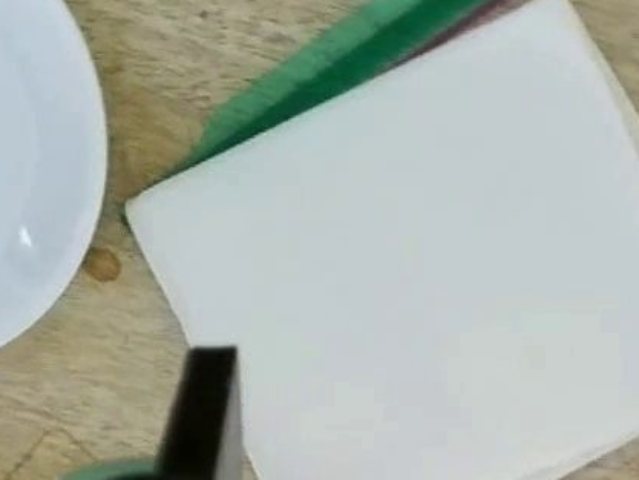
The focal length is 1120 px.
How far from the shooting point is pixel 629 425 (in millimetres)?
371

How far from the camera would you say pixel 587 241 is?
36.3 cm

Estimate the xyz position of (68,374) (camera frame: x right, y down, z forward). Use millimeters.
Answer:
(-92, 50, 414)

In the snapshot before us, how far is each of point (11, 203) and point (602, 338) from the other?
209 mm

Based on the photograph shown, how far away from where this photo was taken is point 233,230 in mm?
385

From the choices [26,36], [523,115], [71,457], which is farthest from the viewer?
[71,457]

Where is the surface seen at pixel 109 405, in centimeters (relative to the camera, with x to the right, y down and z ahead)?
(-7.7, 6.1, 41.3)

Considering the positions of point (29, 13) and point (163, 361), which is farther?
point (163, 361)

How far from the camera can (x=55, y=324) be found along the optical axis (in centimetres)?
41.1

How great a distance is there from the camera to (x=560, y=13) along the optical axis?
0.352m

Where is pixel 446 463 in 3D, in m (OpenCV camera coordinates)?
(0.044, 0.077, 0.385)

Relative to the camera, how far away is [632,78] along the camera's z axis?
357mm

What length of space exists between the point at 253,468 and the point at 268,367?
0.039 metres

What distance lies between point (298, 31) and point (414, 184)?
6.4cm

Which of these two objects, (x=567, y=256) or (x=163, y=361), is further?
(x=163, y=361)

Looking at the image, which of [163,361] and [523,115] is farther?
[163,361]

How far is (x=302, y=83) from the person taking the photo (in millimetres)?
377

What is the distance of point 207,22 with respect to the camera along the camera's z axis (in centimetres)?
38.1

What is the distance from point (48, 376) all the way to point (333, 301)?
114mm

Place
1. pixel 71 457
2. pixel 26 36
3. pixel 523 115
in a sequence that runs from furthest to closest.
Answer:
pixel 71 457 → pixel 26 36 → pixel 523 115

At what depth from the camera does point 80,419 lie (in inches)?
16.39

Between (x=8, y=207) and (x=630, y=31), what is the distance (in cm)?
21.9

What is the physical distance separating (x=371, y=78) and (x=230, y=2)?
0.054 metres
